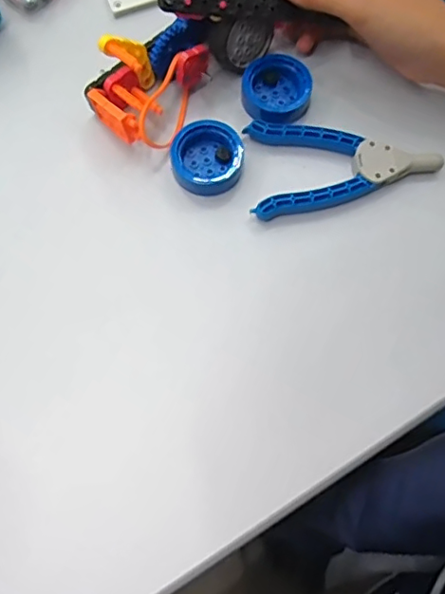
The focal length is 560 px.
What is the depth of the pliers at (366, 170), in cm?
37.9
